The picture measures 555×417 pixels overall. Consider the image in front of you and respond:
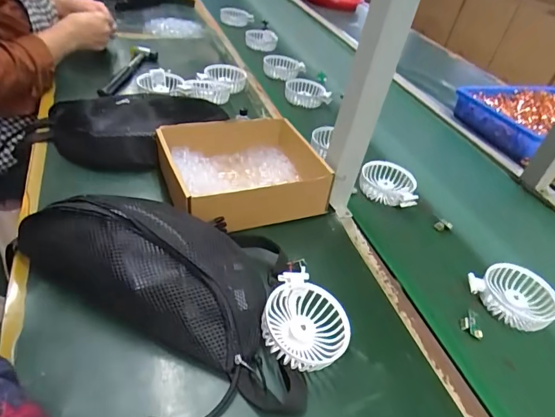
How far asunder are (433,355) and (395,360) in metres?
0.05

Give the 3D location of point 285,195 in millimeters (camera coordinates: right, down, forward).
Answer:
(11, -16, 529)

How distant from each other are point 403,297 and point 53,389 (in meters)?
0.39

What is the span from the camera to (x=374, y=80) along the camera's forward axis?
0.49 m

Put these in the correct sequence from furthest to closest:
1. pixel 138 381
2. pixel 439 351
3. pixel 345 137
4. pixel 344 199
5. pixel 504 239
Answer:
1. pixel 504 239
2. pixel 344 199
3. pixel 345 137
4. pixel 439 351
5. pixel 138 381

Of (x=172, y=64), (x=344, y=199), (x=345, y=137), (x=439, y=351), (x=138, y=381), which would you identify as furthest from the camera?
(x=172, y=64)

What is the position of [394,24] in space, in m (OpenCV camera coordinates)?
(0.129, -0.202, 0.450)

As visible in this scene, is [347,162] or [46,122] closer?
[347,162]

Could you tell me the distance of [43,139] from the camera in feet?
2.18

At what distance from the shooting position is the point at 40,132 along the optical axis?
0.66m

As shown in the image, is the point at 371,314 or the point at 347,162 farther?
the point at 347,162

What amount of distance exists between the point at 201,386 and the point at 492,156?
0.74m

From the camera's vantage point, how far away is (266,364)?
16.25 inches

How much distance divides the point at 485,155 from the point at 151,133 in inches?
26.07

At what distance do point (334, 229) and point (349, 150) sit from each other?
0.11 m

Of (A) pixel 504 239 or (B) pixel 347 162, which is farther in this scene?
(A) pixel 504 239

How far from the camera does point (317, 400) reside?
385 mm

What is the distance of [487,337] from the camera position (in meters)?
0.48

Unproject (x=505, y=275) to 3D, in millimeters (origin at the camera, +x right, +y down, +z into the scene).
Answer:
(298, 87, 534)

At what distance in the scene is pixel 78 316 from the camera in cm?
42.6

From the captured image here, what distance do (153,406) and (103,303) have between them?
0.12 meters

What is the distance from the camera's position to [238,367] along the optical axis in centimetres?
38.8

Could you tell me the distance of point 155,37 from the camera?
1.05 meters
